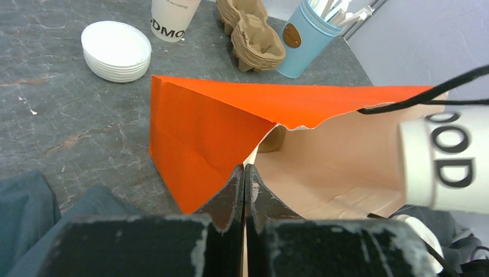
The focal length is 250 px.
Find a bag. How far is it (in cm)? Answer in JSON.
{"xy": [207, 131], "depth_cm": 18.9}
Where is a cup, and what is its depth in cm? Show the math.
Location: (172, 11)
Opposite edges: (151, 21), (190, 21)
Size in pixels = 190 - 151 = 39 px
True size ≈ 7.2 cm
Distance = focal length · true size / size in pixels = 250 · 7.2 / 39 = 46.2 cm
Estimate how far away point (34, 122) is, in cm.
30.8
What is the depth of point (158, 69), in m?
0.438
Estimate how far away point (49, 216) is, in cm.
26.0
